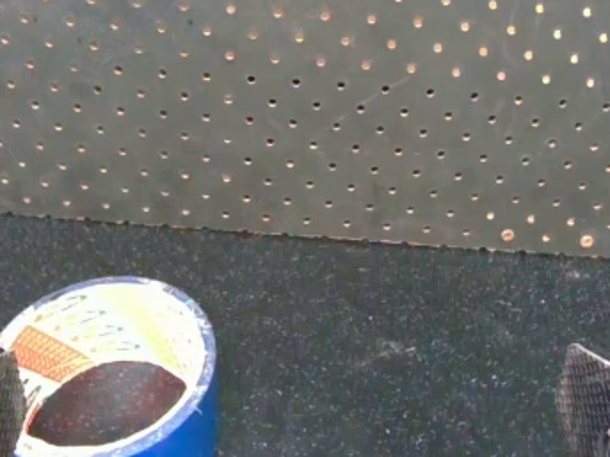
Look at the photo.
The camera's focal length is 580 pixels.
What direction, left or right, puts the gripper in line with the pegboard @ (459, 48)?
right

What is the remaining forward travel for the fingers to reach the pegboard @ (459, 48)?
245 mm

